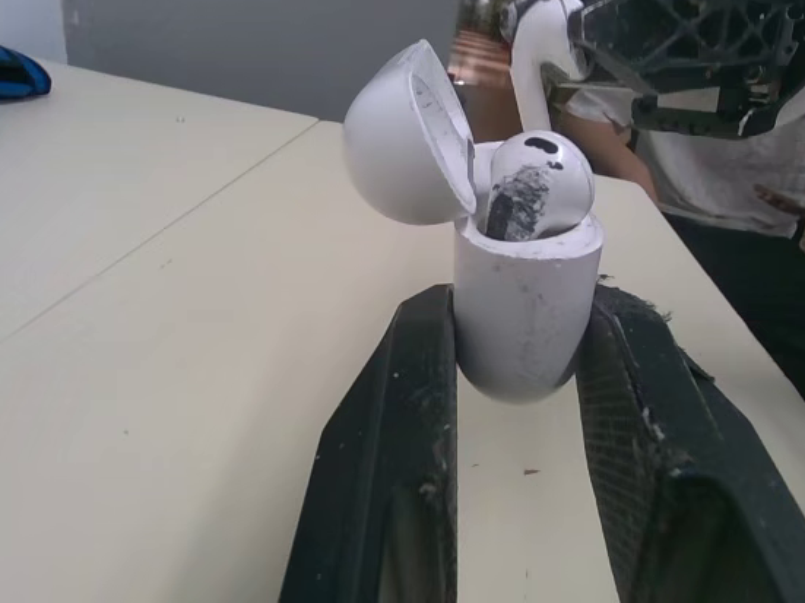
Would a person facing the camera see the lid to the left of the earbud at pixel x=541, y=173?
No
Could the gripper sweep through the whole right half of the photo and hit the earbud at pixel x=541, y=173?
Yes
